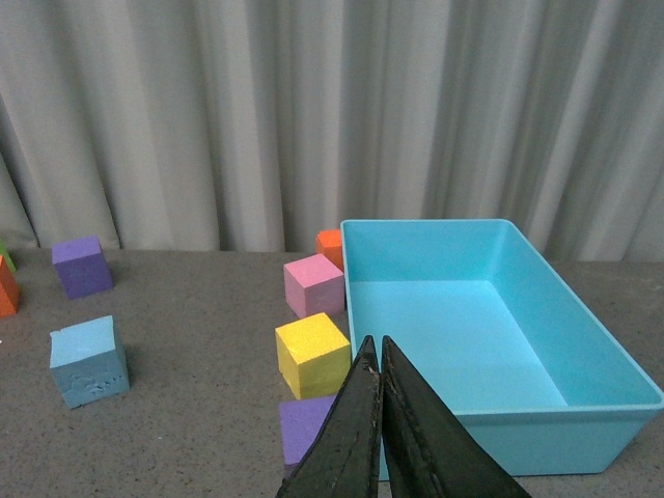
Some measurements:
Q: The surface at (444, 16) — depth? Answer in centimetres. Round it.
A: About 54 centimeters
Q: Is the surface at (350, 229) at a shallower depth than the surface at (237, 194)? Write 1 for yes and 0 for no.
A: 1
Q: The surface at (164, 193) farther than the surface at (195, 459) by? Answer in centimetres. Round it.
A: About 27 centimeters
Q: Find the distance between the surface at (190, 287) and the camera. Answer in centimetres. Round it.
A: About 62 centimeters
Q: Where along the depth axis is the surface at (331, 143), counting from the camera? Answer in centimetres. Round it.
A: About 64 centimeters
